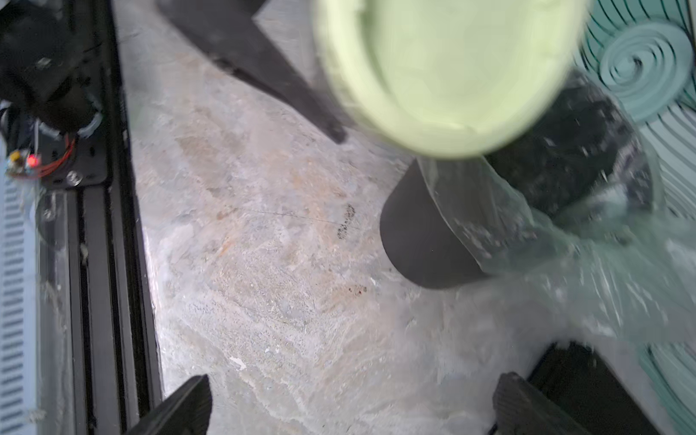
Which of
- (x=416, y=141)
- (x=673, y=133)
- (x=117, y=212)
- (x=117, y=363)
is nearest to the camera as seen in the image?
(x=416, y=141)

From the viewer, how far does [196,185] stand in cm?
42.5

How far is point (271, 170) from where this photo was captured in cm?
46.2

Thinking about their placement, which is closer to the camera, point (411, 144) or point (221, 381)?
point (411, 144)

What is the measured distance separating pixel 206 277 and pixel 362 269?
0.22 metres

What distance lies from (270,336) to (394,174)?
0.32 meters

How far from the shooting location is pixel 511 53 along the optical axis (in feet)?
0.32

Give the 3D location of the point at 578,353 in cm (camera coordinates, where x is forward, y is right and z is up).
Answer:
(41.8, 33.6, -18.6)

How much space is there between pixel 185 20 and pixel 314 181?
37.7 centimetres

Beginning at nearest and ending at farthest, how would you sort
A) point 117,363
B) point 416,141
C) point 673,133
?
1. point 416,141
2. point 117,363
3. point 673,133

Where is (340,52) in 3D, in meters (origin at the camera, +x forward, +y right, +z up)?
(0.078, -0.002, 0.041)

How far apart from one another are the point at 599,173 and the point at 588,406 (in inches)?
11.85

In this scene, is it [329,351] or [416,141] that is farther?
[329,351]

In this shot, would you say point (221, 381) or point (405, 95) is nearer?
point (405, 95)

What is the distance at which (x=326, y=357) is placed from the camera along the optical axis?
15.34 inches

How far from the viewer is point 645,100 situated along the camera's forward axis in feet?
1.49

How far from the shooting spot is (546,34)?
0.303 ft

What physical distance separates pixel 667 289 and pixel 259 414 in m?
0.40

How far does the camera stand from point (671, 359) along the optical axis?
0.47 meters

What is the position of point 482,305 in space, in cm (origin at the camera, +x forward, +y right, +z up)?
(47.0, 22.0, -13.5)

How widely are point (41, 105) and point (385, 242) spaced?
439 millimetres

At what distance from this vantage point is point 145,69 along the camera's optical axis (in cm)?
46.8

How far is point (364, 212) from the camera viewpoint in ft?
1.56
